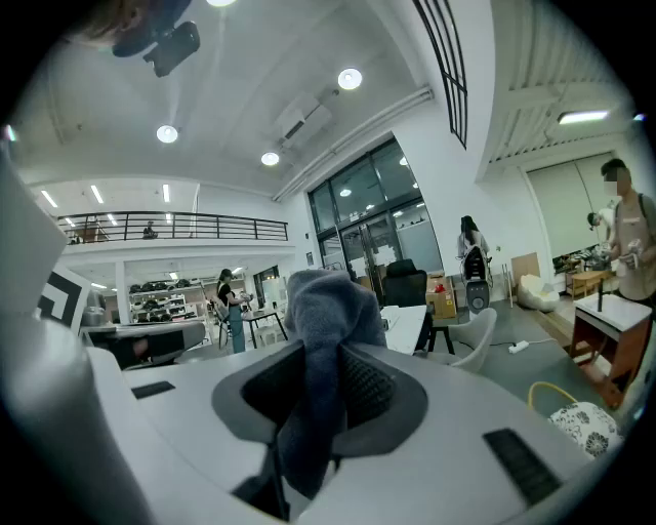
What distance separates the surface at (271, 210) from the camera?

About 5.63 m.

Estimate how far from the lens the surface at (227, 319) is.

About 2.15 m.

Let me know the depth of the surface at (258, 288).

About 7.17 m.

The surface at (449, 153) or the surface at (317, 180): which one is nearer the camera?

The surface at (449, 153).

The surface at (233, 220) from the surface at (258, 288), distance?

About 3.73 m.

